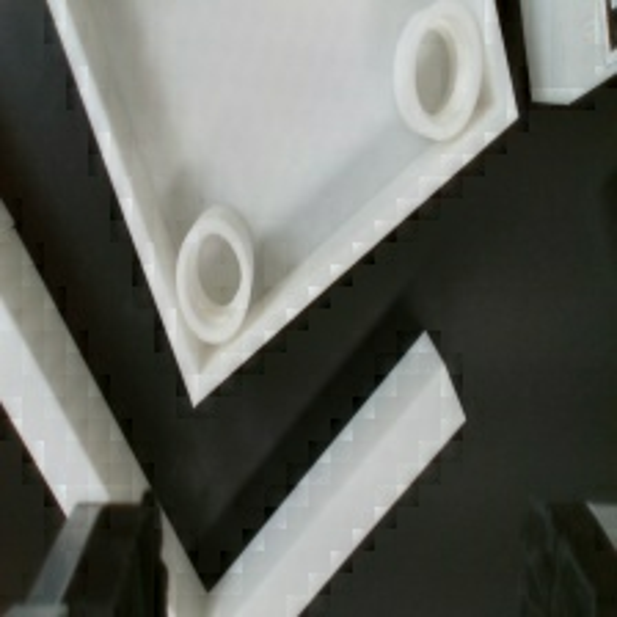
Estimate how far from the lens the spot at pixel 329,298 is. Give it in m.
0.229 metres
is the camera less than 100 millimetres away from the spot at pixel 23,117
No
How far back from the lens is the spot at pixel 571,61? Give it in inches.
7.5 inches
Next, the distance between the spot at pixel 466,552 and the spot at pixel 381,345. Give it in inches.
3.6 inches
